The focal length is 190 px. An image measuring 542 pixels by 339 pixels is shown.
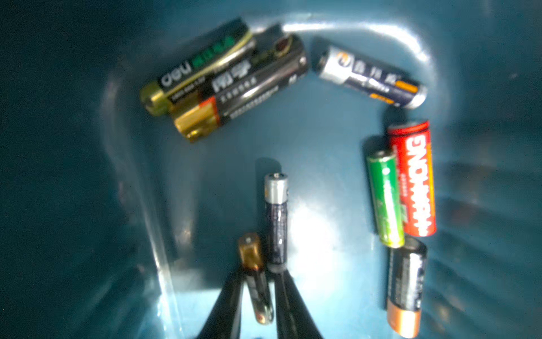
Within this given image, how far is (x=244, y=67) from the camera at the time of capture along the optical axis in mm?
64

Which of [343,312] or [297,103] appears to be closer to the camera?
[297,103]

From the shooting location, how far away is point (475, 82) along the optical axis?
0.07 meters

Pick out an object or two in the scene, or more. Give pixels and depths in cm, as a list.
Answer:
- gold-capped battery [257,281]: 8.4 cm
- storage box [323,140]: 8.1 cm

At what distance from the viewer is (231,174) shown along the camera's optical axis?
0.08 m

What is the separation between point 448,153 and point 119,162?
0.442 ft

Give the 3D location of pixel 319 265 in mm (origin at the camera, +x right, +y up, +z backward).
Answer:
(28, -46, -96)

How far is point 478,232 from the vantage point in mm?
73

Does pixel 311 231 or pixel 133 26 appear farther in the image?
pixel 311 231

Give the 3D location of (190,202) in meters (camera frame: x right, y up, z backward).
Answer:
(-0.032, -0.013, -0.081)

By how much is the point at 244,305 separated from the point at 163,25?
119mm

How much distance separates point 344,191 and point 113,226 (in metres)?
0.10

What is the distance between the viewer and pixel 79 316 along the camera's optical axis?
6.4 centimetres

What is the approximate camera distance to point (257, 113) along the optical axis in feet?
0.25

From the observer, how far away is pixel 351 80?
0.228 feet

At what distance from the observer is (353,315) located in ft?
0.35
